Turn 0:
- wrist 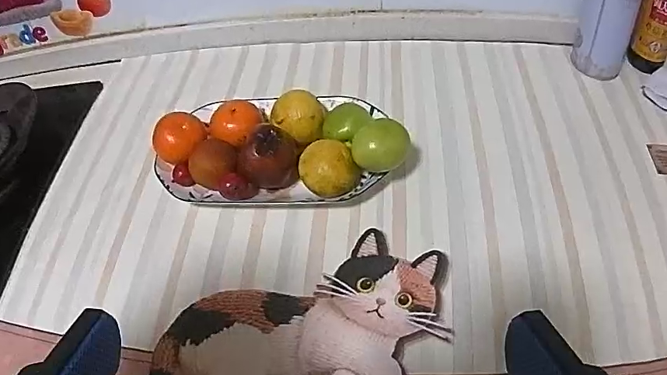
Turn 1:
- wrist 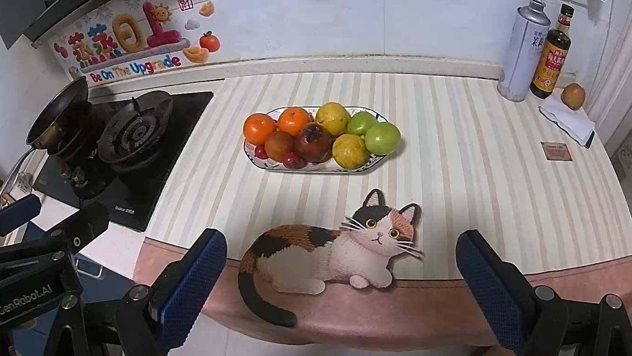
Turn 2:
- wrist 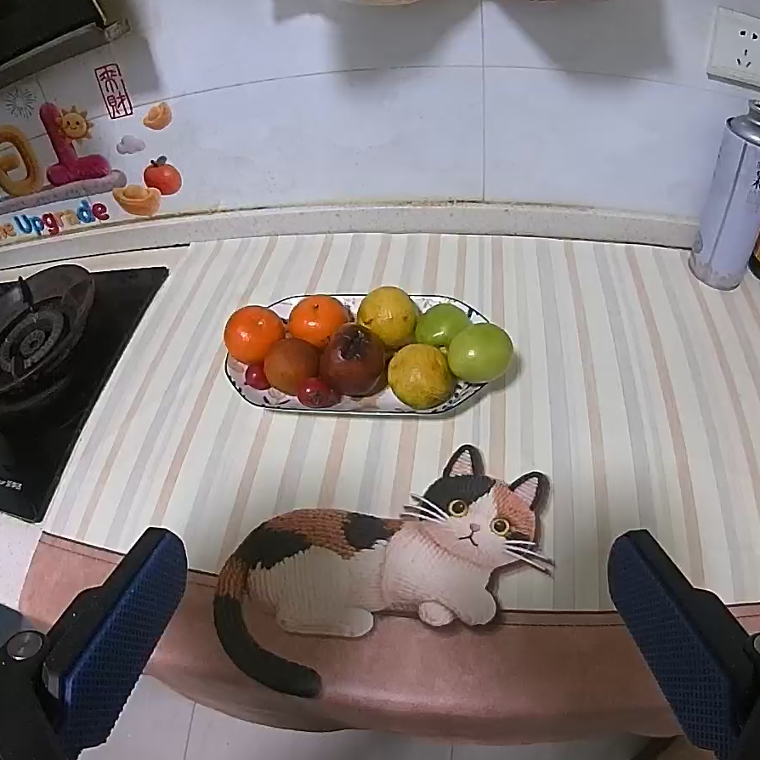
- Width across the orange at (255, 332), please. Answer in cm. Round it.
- Approximately 6 centimetres
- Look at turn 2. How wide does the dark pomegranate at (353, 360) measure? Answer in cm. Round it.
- Approximately 6 centimetres
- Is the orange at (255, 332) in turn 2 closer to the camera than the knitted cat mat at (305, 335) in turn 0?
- No
